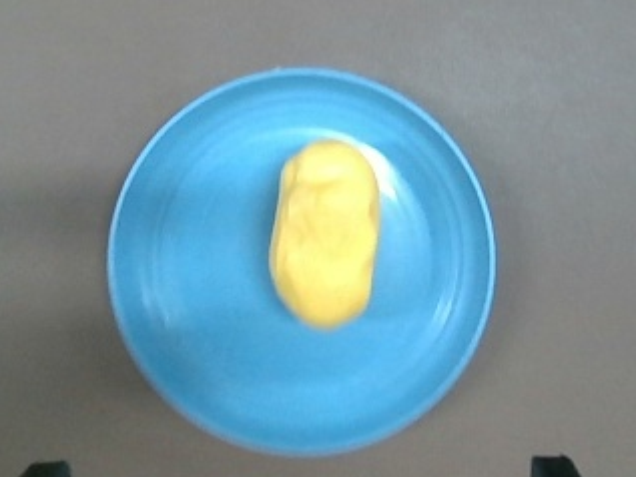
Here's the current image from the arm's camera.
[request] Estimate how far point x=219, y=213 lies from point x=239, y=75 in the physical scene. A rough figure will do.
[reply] Approximately 75 mm.
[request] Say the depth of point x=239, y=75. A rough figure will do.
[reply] Approximately 415 mm.
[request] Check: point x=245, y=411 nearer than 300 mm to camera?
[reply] No.
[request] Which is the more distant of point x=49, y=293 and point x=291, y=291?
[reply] Point x=49, y=293.
